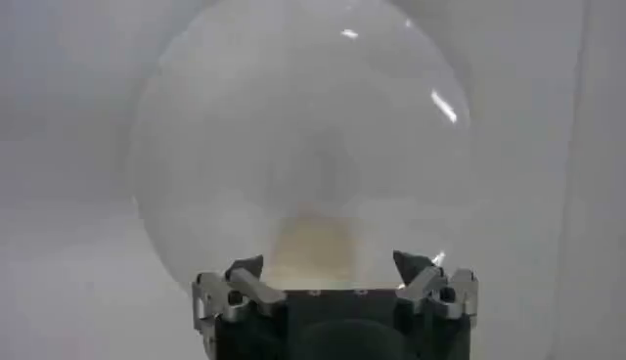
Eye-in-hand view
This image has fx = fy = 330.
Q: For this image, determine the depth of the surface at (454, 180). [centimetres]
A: Around 32.9 cm.
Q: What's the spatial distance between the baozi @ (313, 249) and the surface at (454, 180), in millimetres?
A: About 159 mm.
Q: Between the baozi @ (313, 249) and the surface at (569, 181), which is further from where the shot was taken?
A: Probably the surface at (569, 181).
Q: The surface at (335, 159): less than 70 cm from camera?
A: Yep.
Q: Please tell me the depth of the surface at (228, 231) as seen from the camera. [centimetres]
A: Estimated at 28.5 cm.
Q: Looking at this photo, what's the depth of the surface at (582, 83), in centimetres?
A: Looks like 34.9 cm.
